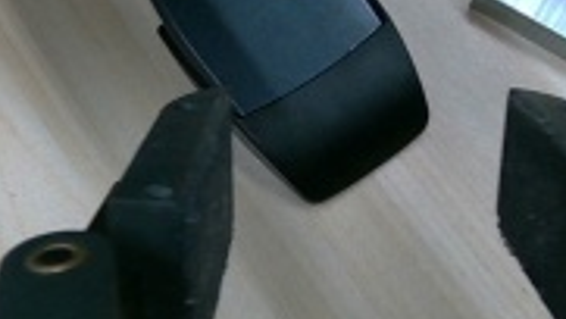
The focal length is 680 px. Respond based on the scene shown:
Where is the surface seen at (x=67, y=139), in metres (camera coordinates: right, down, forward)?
(-0.056, -0.006, 0.180)

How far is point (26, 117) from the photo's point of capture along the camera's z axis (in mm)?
181

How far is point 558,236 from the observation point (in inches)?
3.27

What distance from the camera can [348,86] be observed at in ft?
0.538

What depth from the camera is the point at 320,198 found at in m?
0.170

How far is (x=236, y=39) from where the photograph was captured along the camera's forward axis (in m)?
0.167

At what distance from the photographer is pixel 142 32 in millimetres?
184

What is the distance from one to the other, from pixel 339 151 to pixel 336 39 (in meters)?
0.028

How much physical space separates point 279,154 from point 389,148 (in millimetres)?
28

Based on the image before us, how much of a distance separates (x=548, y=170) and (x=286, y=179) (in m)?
0.087

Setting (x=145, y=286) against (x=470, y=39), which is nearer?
(x=145, y=286)

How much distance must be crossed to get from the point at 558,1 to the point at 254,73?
0.264 ft

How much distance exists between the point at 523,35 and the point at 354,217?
0.067 meters

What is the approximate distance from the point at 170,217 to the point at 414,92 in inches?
4.30

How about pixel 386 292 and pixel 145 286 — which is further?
pixel 386 292

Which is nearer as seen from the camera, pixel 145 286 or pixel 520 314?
pixel 145 286

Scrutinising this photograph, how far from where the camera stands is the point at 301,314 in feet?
0.549

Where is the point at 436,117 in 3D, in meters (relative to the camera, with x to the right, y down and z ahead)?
(0.040, -0.011, 0.175)

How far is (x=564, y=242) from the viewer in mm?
82

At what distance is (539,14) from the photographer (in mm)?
170

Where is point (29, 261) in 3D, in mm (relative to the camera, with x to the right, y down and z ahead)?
(-24, 10, 67)
